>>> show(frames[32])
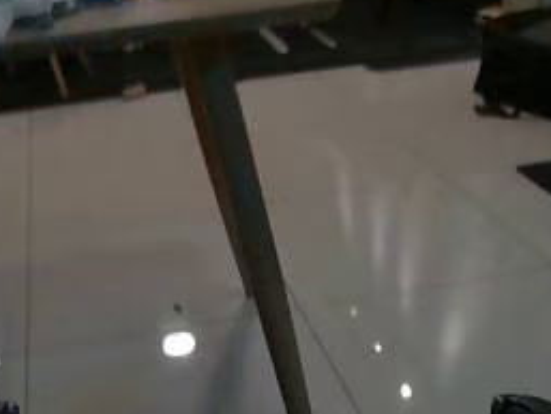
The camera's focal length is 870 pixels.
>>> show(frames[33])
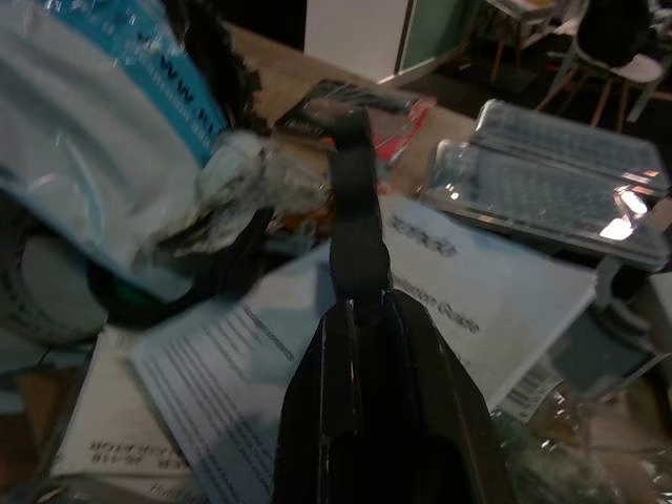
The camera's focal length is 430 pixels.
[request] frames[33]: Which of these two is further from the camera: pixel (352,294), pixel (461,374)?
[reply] Pixel (352,294)
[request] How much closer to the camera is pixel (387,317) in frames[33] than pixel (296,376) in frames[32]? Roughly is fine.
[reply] 1.10 metres
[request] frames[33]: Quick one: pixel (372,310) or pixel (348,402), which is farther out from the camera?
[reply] Pixel (372,310)
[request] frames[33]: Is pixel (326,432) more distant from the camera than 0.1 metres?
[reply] No
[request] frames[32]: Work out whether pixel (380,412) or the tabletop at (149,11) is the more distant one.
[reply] Pixel (380,412)
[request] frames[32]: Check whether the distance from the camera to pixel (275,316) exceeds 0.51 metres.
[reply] Yes
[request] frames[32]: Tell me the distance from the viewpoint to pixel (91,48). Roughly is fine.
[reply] 0.96 metres
